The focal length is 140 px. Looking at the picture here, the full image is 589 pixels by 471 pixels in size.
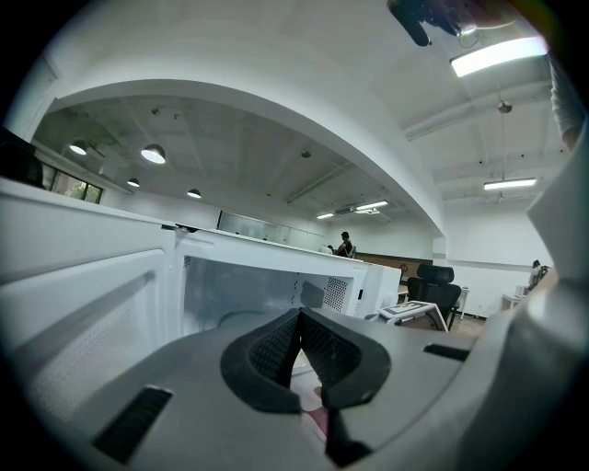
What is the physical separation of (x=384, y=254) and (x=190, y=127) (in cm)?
693.6

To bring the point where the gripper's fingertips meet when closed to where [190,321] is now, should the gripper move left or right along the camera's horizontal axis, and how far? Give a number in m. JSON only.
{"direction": "left", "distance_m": 0.225}

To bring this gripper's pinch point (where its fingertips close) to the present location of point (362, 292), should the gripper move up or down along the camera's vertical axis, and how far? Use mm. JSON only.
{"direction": "down", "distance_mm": 62}

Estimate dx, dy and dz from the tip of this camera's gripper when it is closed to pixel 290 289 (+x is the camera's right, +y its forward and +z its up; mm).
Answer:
(-31, 357, -126)

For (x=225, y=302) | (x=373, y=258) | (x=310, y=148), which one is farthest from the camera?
(x=373, y=258)

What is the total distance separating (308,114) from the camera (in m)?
1.015

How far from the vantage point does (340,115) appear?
1191mm

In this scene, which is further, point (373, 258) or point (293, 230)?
point (293, 230)

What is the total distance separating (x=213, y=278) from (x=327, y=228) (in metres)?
5.974

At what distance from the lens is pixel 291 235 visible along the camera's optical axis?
5.696m

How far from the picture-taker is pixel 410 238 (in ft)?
12.589

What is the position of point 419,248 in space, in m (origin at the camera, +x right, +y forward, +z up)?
(3.870, 3.578, -0.350)

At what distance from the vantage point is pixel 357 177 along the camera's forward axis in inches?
130.97

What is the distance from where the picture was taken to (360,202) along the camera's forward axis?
14.859ft

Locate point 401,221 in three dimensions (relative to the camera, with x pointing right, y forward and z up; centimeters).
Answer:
(363.0, 415.8, 57.8)

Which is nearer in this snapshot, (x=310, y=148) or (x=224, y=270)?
(x=224, y=270)

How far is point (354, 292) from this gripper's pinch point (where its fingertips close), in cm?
18.9

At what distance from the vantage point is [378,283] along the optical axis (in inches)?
9.77

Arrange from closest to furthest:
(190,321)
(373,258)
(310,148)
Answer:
(190,321)
(310,148)
(373,258)

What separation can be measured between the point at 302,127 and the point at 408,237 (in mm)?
4711

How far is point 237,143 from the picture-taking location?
3056 millimetres

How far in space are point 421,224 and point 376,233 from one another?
5.132 feet

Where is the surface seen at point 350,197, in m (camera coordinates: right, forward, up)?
(1.842, 4.560, 1.411)

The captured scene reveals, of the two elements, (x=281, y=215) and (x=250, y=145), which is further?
(x=281, y=215)

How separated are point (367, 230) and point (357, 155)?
4268 mm

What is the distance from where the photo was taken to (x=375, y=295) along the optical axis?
24.7 cm

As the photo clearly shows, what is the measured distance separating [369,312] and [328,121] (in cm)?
155.0
